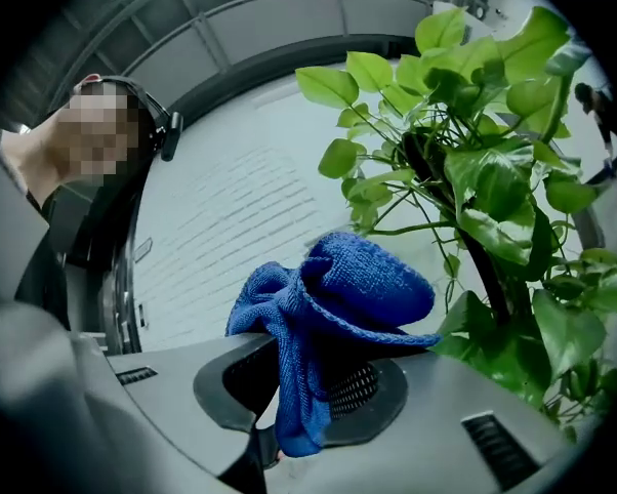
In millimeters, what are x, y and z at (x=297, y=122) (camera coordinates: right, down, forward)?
(-70, -848, 887)

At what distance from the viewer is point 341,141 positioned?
32.7 centimetres

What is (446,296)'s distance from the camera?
46.5 centimetres

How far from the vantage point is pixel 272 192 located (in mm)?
732

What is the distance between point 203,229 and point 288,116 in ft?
3.218

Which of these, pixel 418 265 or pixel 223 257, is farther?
pixel 223 257

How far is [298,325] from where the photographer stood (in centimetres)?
8.3

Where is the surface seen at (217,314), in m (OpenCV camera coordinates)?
(-0.403, 0.300, 0.599)

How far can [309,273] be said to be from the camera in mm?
85

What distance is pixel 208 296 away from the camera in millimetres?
630

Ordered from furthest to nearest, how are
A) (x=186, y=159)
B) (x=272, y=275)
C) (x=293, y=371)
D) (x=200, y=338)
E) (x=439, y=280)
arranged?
(x=186, y=159) > (x=200, y=338) > (x=439, y=280) > (x=272, y=275) > (x=293, y=371)

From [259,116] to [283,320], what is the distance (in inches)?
59.20

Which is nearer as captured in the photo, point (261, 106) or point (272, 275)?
point (272, 275)

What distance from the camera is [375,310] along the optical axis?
0.246 ft

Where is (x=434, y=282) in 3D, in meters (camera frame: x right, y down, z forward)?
(0.463, 0.130, 0.476)

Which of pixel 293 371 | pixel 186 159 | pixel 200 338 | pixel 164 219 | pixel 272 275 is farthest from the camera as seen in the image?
pixel 186 159

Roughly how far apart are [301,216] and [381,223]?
0.331 m

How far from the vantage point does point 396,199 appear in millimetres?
564

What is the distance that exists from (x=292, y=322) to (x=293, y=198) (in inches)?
26.53

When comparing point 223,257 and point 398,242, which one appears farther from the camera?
point 223,257

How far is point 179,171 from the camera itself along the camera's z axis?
1013mm

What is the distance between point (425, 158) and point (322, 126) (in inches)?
32.75

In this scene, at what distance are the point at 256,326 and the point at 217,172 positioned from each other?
3.633 ft
